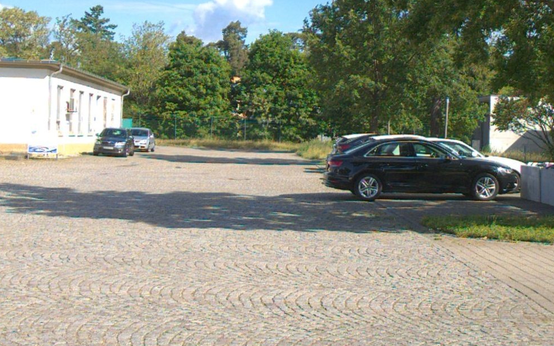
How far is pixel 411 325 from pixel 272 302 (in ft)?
4.62

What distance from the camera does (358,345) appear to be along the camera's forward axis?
6.75 metres

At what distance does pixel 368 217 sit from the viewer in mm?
17291

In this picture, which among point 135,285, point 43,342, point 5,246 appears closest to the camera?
point 43,342

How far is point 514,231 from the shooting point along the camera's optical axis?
13.8 meters

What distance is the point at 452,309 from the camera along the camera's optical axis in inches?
323

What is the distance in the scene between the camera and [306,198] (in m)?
21.7

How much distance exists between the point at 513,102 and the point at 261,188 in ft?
46.9

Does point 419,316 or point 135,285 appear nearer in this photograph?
point 419,316

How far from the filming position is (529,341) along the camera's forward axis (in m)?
6.98

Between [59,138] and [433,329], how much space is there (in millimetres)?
35027

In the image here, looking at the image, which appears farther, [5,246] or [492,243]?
[492,243]

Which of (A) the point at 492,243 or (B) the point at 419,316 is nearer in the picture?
(B) the point at 419,316

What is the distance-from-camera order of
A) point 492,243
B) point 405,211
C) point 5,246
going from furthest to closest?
point 405,211, point 492,243, point 5,246

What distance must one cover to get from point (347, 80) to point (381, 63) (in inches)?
68.6

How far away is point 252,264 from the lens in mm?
10537

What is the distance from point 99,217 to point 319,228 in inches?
165

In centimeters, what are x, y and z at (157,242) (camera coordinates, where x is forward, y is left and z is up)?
(1252, 163, -91)

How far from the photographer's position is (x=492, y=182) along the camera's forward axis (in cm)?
2187

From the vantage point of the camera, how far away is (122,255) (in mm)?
11016

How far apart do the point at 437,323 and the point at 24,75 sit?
36.8 meters

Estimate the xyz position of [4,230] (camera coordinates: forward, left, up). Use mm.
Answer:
(13785, 4093, -820)

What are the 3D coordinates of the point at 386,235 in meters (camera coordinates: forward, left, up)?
(14.22, -1.71, -0.93)
